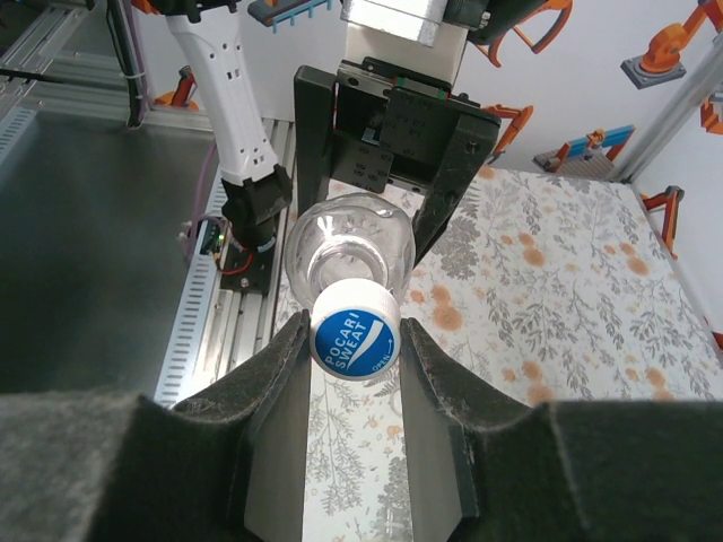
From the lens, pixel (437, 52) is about 22 centimeters away.
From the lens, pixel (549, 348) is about 67 centimeters away.
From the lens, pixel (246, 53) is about 78 centimeters away.
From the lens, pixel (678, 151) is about 88 centimeters away.
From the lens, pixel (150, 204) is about 72 centimeters away.
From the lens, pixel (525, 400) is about 61 centimeters away.
